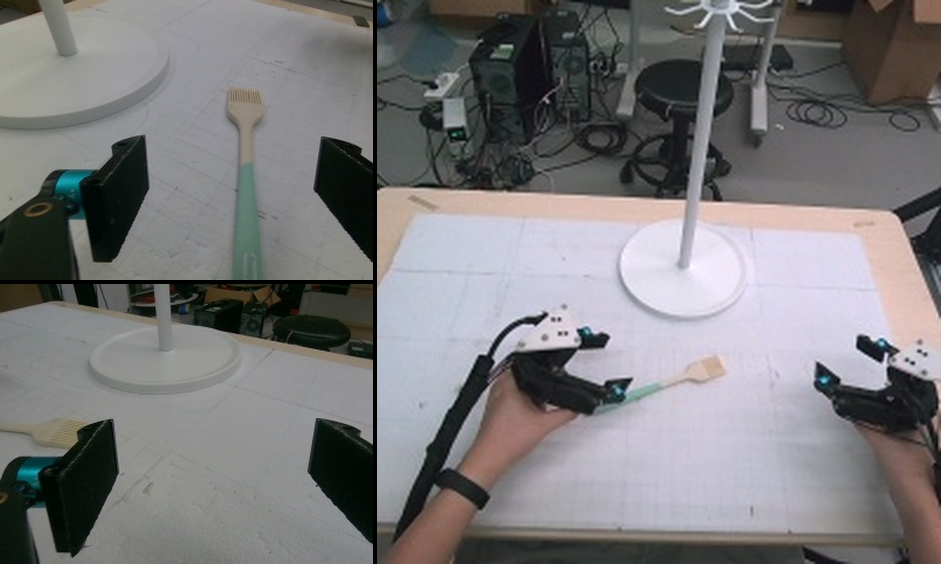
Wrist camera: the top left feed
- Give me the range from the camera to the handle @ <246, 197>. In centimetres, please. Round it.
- 17 centimetres
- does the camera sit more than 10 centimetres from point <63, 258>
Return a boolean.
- false
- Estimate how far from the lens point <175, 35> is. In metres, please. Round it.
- 0.34 metres
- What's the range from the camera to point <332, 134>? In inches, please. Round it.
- 8 inches
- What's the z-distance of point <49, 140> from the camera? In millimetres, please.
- 203 millimetres
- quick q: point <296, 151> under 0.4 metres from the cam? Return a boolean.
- true
